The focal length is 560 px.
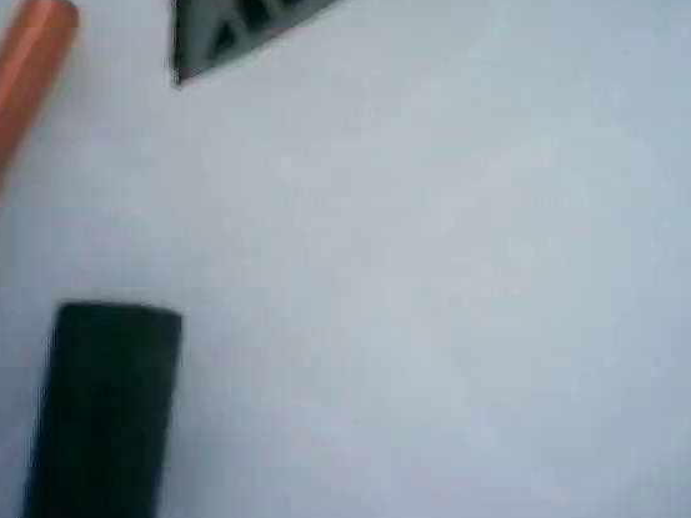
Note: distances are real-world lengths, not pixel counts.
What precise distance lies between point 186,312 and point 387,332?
0.249ft

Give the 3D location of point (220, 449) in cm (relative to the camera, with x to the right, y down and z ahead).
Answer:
(-4.8, 7.4, 22.1)

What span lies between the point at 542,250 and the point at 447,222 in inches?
1.47

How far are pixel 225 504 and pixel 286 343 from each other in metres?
0.069

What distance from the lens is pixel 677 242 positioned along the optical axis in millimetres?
208

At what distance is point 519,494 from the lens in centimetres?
22.1

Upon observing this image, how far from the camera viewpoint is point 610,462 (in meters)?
0.219

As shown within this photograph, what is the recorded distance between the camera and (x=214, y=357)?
216 mm

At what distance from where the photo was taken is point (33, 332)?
8.49 inches

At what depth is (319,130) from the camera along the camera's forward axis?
0.205 meters

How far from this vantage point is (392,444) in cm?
22.0

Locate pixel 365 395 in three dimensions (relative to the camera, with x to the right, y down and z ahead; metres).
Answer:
(0.008, 0.052, 0.218)

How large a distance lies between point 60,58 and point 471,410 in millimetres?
192

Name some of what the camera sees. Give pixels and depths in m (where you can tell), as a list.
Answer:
- black sleeve (101, 422)
- loose copper bolt (1, 104): 0.183 m

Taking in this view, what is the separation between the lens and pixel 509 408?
0.217 meters
